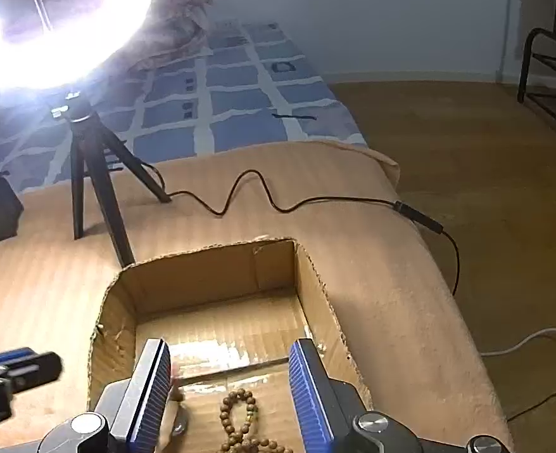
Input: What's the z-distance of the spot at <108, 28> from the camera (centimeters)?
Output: around 28.0 centimeters
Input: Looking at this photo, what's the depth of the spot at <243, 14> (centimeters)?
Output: around 142.0 centimeters
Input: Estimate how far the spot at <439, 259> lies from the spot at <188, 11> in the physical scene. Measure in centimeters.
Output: around 90.5 centimeters
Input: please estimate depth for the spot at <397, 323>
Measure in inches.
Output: around 13.3 inches
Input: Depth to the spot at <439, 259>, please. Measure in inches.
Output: around 33.4 inches
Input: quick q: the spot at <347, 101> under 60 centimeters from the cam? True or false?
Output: false
